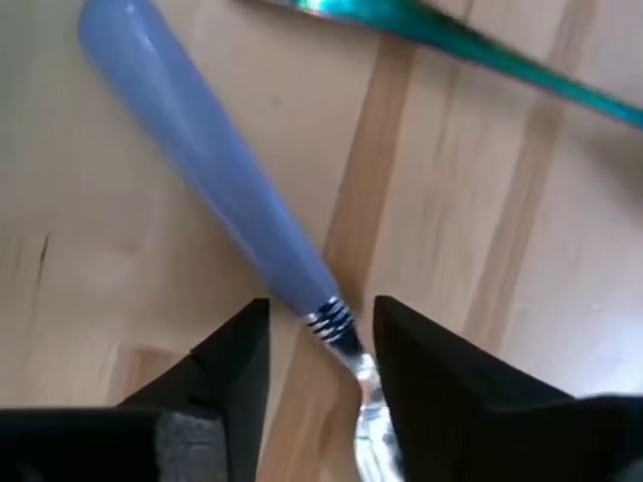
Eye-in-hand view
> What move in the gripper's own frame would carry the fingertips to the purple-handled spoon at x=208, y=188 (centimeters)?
2.8cm to the left; 3.2cm up; 0.3cm forward
